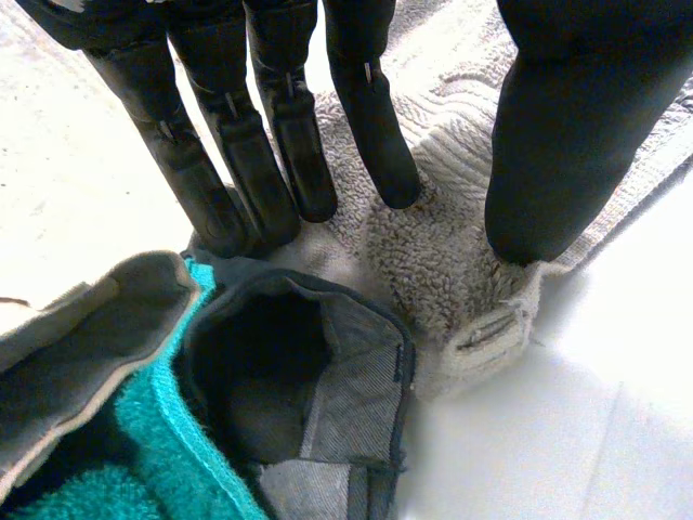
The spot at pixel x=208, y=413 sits 5.1 in from the camera.
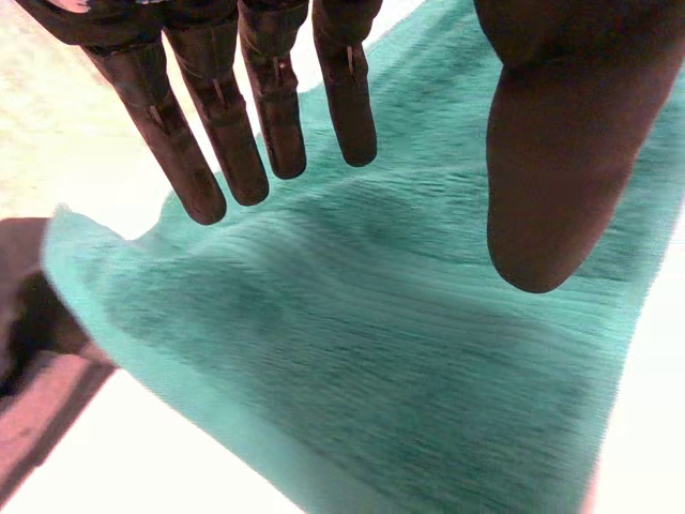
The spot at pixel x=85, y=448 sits 7.7 in from the camera.
